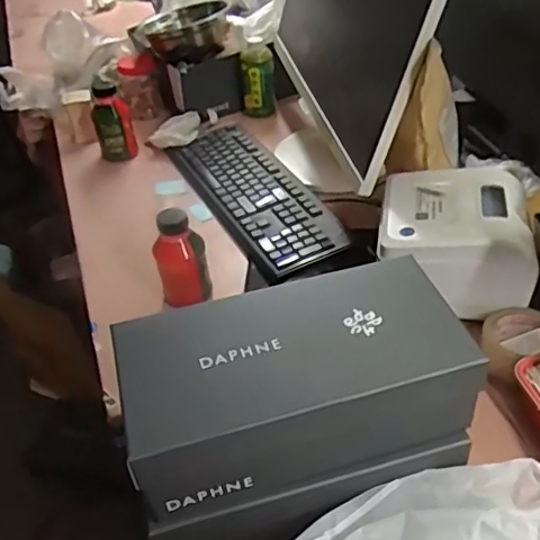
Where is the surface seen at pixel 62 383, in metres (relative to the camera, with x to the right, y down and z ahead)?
(-0.508, 0.282, 1.601)

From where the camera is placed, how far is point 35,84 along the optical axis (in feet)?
4.23

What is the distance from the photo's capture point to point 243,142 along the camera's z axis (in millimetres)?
1172

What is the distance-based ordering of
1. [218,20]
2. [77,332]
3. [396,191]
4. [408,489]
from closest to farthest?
[408,489], [396,191], [218,20], [77,332]

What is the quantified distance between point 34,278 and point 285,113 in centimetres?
67.4

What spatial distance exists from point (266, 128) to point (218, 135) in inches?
4.37

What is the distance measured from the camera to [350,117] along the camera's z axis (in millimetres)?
1207

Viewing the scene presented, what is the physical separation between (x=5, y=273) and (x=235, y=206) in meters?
0.72

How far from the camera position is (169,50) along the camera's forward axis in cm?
123.3

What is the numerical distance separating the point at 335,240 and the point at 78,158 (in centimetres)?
54.4

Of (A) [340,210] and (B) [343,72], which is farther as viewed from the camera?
(B) [343,72]

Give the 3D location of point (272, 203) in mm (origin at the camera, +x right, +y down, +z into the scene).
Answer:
(6, -103, 1025)

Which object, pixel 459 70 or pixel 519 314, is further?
pixel 459 70

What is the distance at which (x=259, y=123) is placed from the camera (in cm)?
128.3

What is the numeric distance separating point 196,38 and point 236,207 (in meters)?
0.40

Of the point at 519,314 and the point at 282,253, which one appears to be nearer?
the point at 519,314

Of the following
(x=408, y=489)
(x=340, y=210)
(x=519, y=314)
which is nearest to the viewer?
(x=408, y=489)

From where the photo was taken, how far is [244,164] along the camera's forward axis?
3.705 ft

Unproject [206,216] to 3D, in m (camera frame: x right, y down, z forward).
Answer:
(-0.100, -0.083, 1.051)

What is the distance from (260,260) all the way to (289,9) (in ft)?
1.97

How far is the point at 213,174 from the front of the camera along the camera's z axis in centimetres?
111.4

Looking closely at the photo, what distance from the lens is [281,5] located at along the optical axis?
1.31 meters

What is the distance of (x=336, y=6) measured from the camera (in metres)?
1.20
